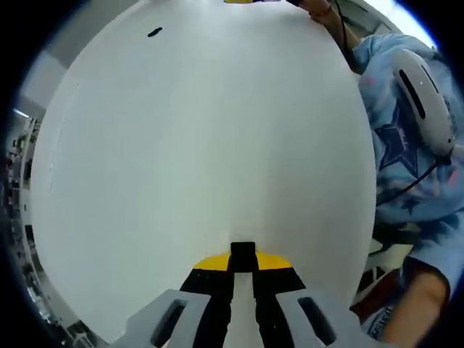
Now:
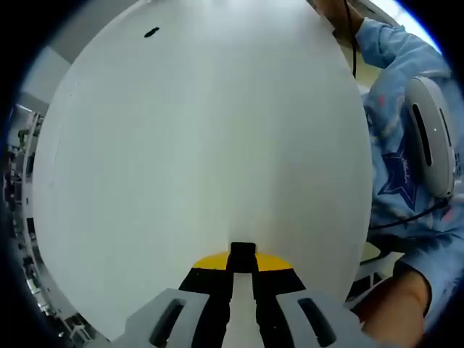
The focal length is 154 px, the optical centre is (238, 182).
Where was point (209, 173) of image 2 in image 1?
[220, 147]
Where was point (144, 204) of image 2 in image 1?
[154, 183]
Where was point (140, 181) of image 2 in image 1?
[150, 160]
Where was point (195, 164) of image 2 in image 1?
[206, 140]
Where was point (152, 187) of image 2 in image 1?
[163, 164]
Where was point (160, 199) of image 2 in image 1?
[171, 176]
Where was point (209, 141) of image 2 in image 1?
[219, 120]
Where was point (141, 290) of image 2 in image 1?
[147, 280]
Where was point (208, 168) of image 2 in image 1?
[219, 143]
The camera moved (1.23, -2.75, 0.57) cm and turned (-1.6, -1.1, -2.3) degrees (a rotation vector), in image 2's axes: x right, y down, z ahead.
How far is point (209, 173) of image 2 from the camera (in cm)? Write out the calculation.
Match in image 1: (220, 147)
Lens distortion: small
Corrected for the turn = (220, 147) rotated by (1.6, 1.1, 2.3) degrees = (224, 142)
Shift in y = 142 - 173 = -31 px
Pixels from centre = 142 - 182 = -40 px
Depth = (focal length * move down - pixels from centre * move ahead) / shift = (154 * (-2.75) - (-40) * 0.57) / (-31) = (-423.5 - (-22.8)) / (-31) = -400.7 / (-31) = 12.9 cm
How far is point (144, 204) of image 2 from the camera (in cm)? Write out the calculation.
Match in image 1: (154, 183)
Lens distortion: too large to triangulate
Depth by eye: about 12.6 cm
